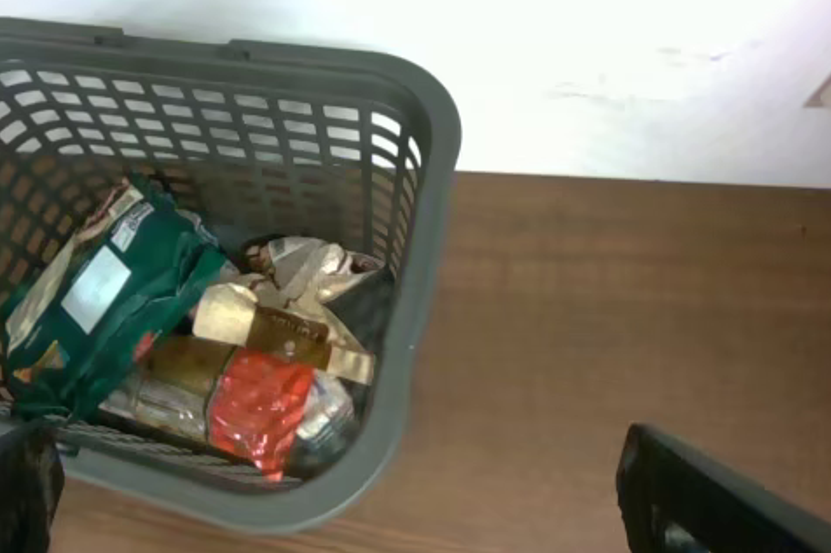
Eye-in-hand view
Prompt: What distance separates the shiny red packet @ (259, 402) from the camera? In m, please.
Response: Approximately 0.449 m.

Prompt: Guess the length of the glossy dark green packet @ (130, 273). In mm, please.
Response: Approximately 207 mm.

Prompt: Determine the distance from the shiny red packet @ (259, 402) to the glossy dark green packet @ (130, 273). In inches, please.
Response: Approximately 5.7 in.

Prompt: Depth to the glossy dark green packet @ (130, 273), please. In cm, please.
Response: Approximately 44.3 cm.

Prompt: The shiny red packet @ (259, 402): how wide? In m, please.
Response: Approximately 0.072 m.

